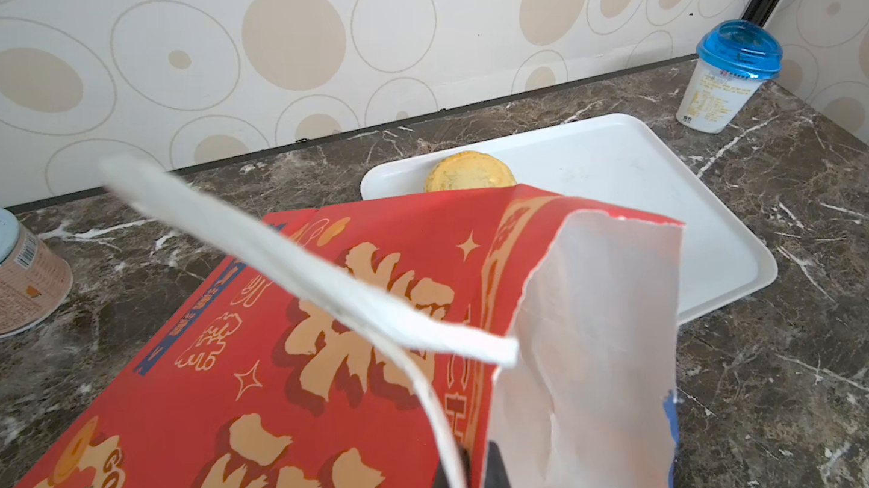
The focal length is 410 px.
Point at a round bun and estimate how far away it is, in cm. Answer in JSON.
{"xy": [469, 172], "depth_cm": 39.3}
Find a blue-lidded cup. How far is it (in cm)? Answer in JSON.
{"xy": [728, 73], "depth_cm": 49.3}
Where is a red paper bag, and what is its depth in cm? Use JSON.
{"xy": [270, 374], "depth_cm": 14.9}
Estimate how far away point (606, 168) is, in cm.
49.5
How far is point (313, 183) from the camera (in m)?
0.443
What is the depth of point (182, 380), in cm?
16.6
